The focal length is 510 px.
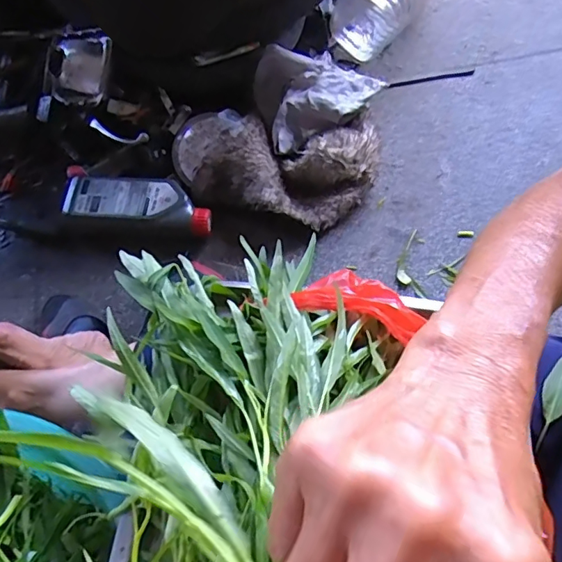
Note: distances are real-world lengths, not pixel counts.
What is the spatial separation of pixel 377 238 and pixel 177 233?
0.319m

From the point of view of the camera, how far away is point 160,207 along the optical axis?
0.785 meters

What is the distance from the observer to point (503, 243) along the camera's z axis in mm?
256

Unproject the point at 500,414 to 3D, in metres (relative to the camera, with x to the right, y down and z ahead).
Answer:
(0.074, 0.045, 0.171)

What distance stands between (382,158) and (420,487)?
2.635ft

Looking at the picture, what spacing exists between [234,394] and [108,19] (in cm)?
67.5

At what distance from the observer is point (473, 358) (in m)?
0.190

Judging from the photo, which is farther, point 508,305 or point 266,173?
point 266,173

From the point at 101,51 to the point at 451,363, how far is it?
2.615ft

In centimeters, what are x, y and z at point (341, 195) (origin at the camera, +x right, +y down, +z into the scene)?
(9.8, -13.7, 81.6)

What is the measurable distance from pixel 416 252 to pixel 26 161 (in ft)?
2.250

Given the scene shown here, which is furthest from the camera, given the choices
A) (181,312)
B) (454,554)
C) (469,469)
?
(181,312)

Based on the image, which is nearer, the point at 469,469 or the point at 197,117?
the point at 469,469

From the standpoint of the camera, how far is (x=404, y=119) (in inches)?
36.46

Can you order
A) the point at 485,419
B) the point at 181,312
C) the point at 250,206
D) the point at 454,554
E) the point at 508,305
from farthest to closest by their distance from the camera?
the point at 250,206 → the point at 181,312 → the point at 508,305 → the point at 485,419 → the point at 454,554

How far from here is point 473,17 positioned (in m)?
1.011

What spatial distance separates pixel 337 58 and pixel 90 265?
604 millimetres

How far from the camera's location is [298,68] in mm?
813

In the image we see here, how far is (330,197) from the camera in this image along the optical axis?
2.677 ft

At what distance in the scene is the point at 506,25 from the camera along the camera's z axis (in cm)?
100.0

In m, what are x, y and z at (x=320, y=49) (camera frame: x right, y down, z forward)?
(0.074, -0.435, 0.954)

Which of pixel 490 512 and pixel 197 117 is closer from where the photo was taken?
pixel 490 512

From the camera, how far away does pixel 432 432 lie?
15.3 centimetres
